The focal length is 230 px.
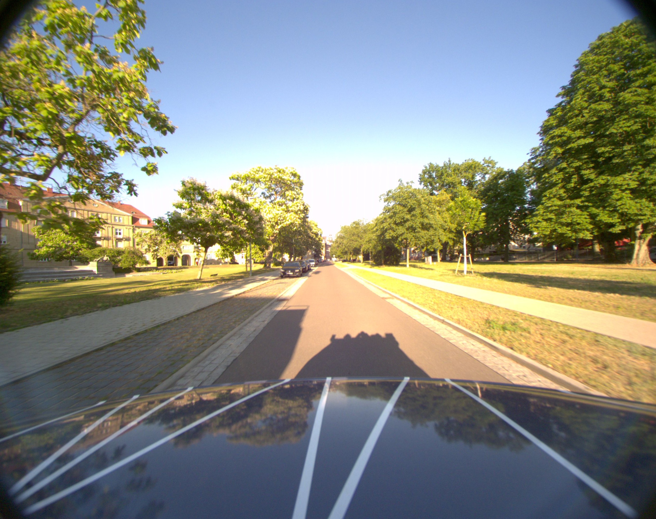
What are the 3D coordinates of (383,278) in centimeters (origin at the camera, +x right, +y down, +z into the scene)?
(401, 119, 1707)

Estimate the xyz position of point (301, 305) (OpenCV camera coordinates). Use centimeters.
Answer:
(-107, 164, 877)

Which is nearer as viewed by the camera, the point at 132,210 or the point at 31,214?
the point at 31,214

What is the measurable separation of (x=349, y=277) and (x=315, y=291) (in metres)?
7.90

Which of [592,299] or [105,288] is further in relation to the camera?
[105,288]

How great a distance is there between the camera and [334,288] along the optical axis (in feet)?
42.7

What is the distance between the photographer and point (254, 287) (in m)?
13.8

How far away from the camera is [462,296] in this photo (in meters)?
8.54

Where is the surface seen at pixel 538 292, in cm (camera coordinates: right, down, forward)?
(754, 109, 829)

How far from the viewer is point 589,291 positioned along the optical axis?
26.4 ft

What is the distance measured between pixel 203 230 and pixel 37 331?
9021 millimetres

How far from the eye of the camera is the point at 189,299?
31.7 ft

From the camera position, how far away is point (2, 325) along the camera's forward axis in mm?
5399

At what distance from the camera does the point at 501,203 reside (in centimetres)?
3715

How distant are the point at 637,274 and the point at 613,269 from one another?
4116 mm

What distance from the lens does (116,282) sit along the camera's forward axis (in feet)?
90.5

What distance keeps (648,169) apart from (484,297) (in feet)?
61.2

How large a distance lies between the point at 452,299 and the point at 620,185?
19.1 m

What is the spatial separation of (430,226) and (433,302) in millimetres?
16636

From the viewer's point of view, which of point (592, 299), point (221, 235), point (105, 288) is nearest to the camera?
point (592, 299)

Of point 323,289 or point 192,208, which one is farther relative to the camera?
point 192,208

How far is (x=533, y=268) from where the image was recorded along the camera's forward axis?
19.1 meters

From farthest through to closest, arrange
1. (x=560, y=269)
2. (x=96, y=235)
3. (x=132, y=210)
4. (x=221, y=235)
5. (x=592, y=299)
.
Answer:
(x=132, y=210), (x=560, y=269), (x=221, y=235), (x=96, y=235), (x=592, y=299)
